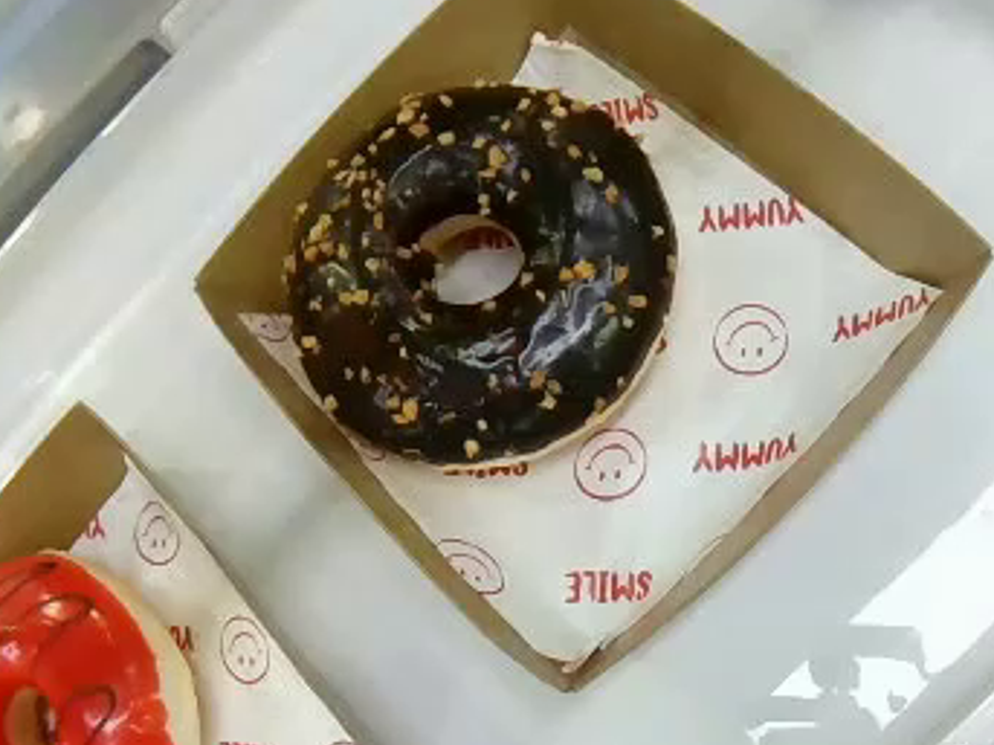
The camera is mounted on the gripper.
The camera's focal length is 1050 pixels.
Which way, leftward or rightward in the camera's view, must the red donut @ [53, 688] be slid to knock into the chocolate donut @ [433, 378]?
Rightward.
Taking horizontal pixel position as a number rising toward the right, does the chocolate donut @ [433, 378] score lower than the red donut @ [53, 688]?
No.
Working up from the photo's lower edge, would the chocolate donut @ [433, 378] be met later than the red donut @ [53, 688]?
Yes.
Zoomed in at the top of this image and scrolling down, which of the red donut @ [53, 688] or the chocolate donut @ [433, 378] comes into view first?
The chocolate donut.
